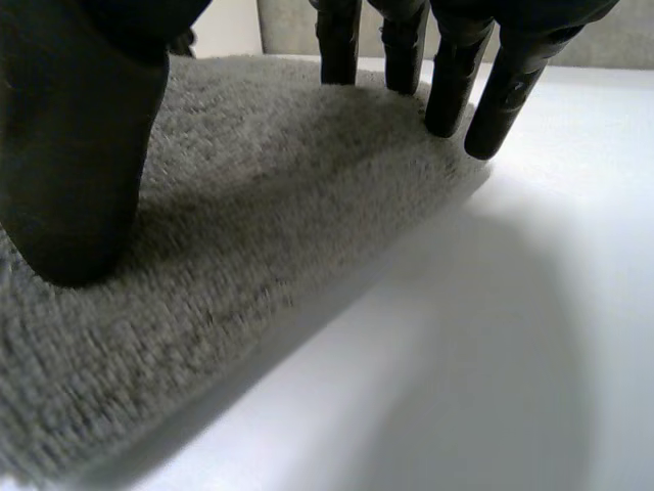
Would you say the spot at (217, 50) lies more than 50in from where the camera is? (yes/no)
no
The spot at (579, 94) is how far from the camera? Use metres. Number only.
0.40
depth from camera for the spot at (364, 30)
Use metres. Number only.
0.72
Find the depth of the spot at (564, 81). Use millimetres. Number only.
454
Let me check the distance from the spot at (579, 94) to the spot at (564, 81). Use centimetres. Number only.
7
